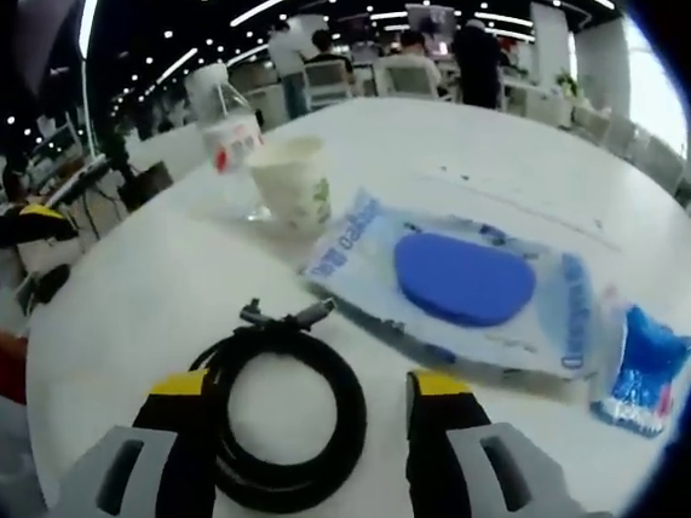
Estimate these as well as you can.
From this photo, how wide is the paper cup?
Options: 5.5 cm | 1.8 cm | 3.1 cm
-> 5.5 cm
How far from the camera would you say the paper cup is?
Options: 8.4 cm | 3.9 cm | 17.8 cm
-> 17.8 cm
